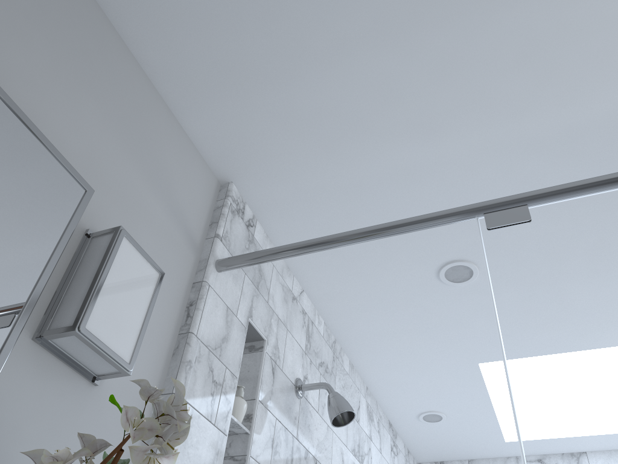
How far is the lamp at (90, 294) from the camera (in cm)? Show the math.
Edge pixels: (134, 239), (72, 367)
Actual span ~ 28.5 cm
Apparent span = sqrt((134 - 72)**2 + (367 - 239)**2) = 142 px
Focal length ~ 540 px
Distance = focal length * actual span / apparent span = 540 * 28.5 / 142 = 108.4 cm
